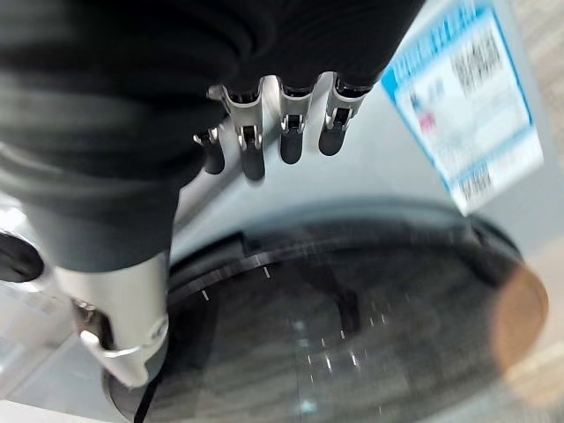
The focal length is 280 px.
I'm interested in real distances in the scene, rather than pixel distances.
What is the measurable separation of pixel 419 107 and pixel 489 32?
52 mm

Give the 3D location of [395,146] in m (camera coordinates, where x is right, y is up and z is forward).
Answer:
(0.087, 0.053, 0.190)

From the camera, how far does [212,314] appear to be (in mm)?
243

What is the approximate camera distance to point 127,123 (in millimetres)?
46

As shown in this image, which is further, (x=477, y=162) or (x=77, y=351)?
(x=77, y=351)

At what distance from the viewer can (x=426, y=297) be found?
9.69 inches

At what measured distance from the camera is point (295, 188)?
0.202 metres

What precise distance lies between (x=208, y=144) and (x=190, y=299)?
13.3 centimetres

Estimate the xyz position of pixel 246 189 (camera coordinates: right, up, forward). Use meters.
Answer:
(-0.016, 0.025, 0.200)

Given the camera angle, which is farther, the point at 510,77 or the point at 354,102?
the point at 510,77

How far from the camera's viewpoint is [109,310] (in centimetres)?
6.8

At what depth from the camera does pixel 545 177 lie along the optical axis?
0.696ft

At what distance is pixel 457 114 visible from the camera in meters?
0.180

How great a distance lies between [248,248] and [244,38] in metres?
0.168

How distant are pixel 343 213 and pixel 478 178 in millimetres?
102

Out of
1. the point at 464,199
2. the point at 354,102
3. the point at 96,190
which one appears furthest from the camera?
the point at 464,199

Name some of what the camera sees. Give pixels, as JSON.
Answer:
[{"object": "door glass", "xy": [352, 327]}, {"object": "blue label", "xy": [468, 107]}]

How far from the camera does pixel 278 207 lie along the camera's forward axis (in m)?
0.208
